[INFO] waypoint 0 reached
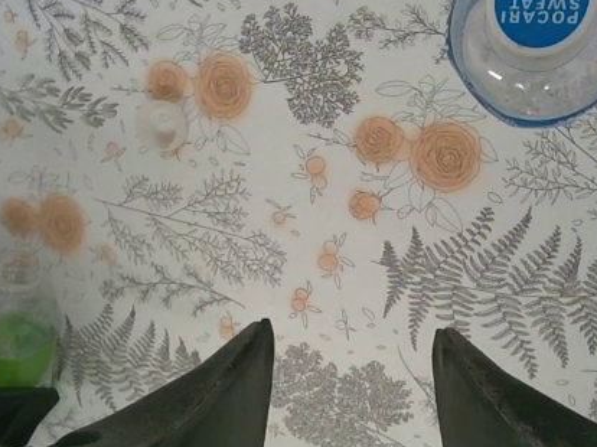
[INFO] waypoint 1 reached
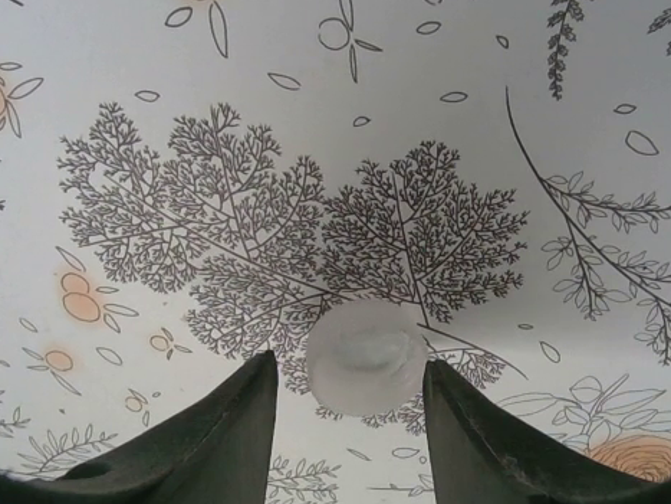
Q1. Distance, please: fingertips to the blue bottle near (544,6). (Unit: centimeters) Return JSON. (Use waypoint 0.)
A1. {"estimate_cm": 10.1}

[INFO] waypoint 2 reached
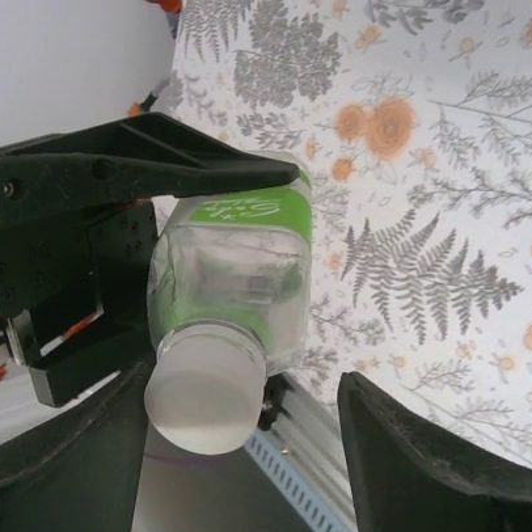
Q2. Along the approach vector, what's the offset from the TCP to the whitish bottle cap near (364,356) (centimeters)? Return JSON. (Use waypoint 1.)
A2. {"estimate_cm": 0.5}

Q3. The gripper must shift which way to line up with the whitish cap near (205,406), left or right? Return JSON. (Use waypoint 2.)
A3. {"estimate": "left"}

